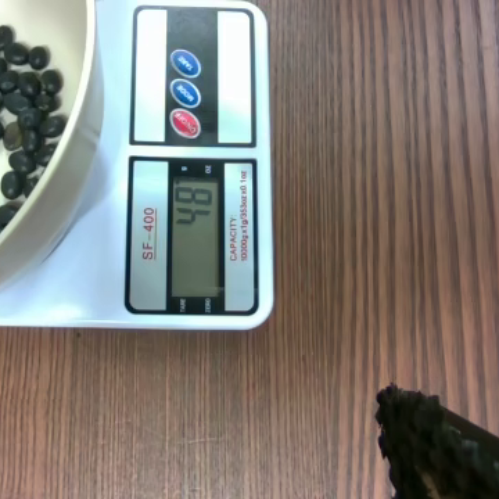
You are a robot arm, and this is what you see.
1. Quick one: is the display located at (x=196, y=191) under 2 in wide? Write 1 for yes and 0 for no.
1
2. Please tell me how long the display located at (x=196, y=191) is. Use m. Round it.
0.05 m.
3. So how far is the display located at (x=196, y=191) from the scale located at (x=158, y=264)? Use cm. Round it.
4 cm.
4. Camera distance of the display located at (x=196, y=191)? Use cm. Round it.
20 cm.
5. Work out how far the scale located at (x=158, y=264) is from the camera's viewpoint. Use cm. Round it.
19 cm.
